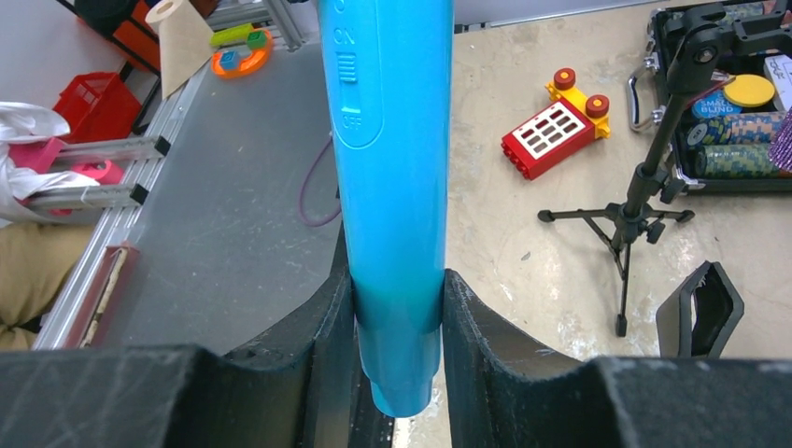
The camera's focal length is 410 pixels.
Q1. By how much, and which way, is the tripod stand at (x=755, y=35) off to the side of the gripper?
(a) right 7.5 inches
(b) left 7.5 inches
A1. (a) right 7.5 inches

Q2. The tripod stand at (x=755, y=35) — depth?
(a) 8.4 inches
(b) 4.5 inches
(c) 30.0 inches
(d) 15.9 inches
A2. (a) 8.4 inches

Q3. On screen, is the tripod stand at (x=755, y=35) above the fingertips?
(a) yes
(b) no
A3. (a) yes

